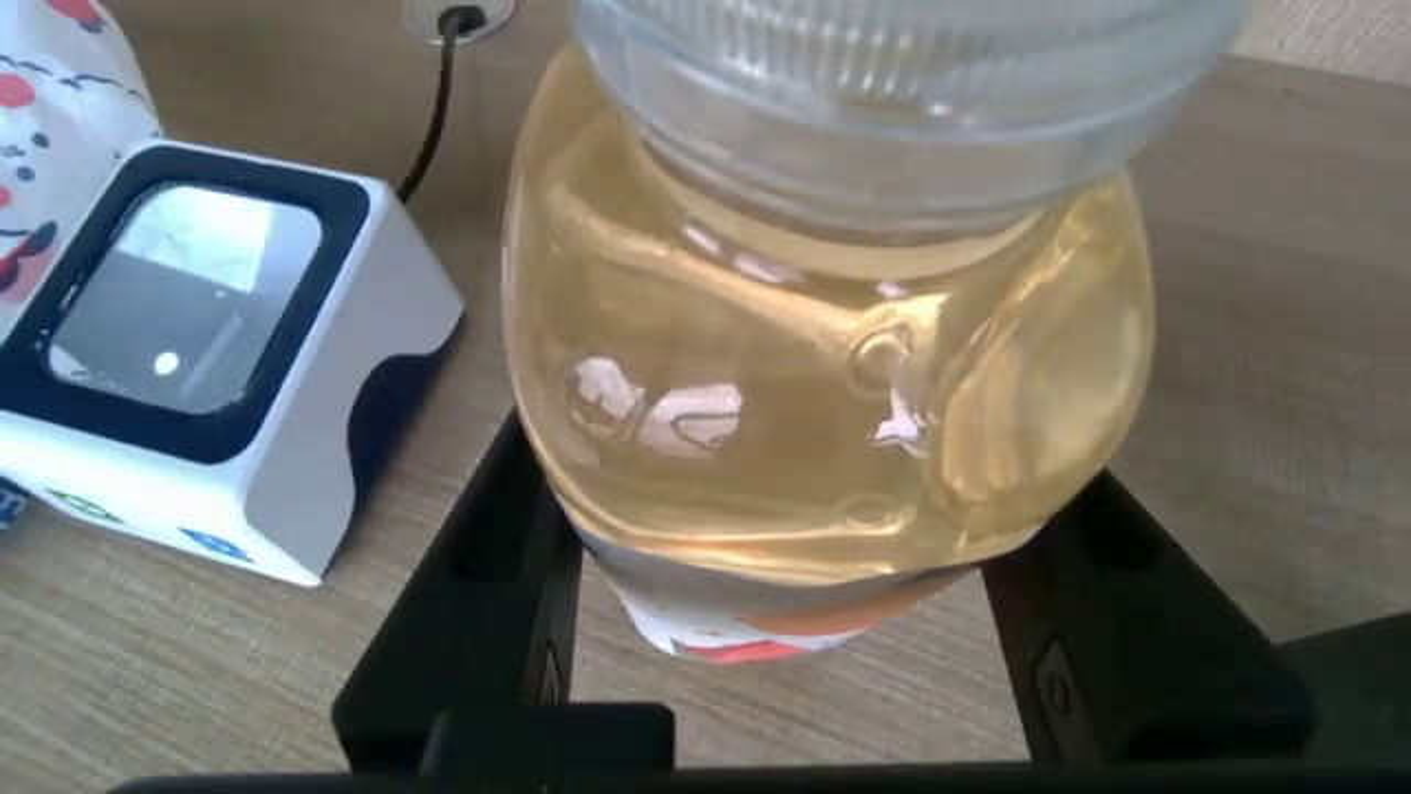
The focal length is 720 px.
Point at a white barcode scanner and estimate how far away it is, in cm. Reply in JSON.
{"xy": [223, 351], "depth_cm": 19.0}
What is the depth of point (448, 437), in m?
0.23
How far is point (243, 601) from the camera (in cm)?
21.1
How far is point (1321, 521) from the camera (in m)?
0.21
